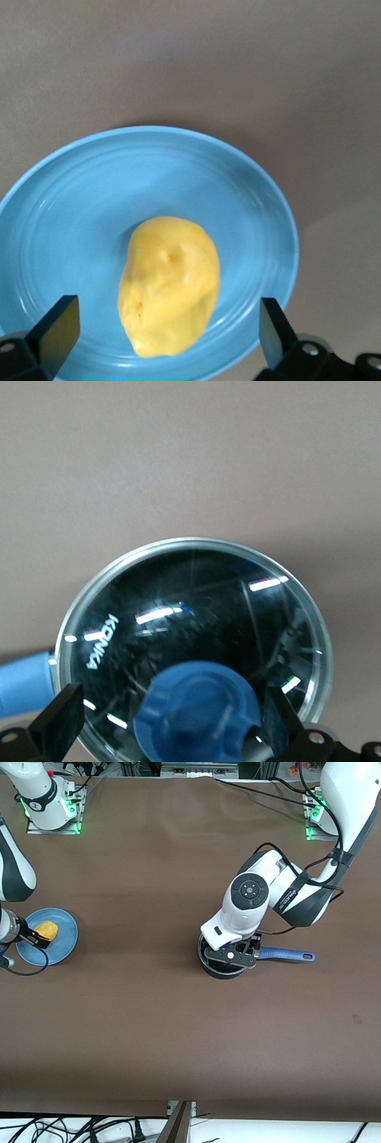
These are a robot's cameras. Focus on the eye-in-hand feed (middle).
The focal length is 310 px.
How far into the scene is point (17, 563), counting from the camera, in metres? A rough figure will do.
approx. 0.26 m
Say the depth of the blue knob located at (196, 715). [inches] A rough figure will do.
approx. 6 in
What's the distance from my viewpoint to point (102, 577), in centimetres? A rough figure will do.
approx. 18 cm
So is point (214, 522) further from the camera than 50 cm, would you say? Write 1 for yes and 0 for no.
0
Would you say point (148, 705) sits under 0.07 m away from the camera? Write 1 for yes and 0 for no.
0
